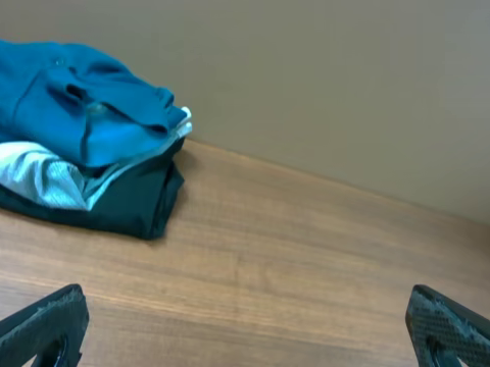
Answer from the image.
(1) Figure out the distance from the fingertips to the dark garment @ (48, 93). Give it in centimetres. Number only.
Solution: 38.8
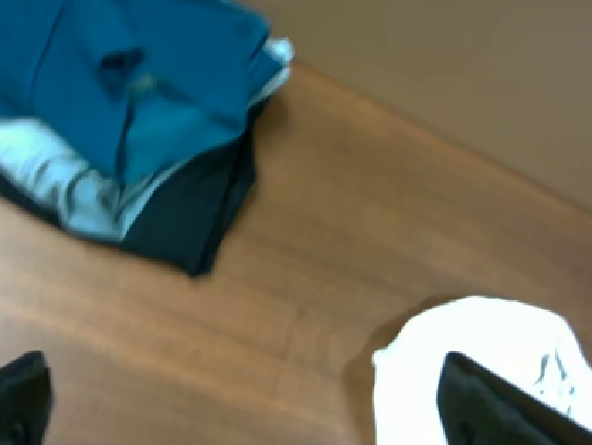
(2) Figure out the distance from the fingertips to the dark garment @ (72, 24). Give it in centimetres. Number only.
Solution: 33.2
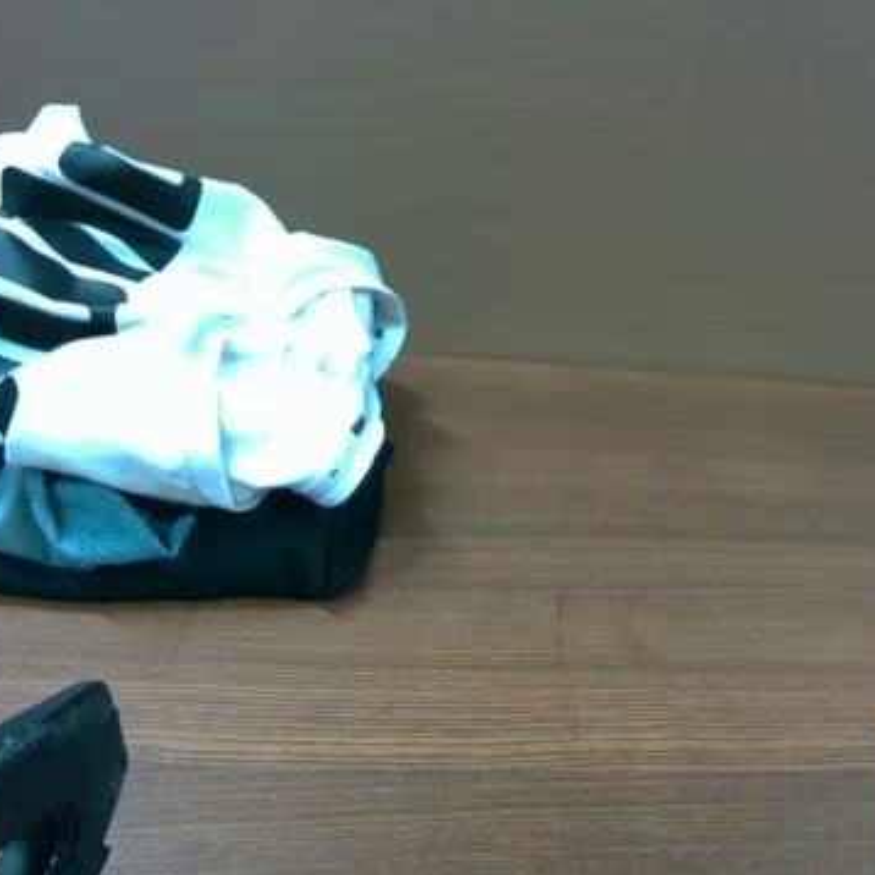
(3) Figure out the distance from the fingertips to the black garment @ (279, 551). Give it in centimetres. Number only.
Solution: 27.5
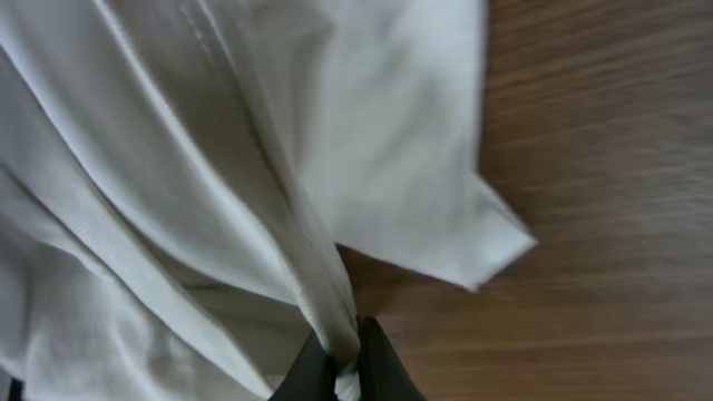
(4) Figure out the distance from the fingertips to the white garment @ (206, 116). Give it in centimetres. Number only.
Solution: 7.5
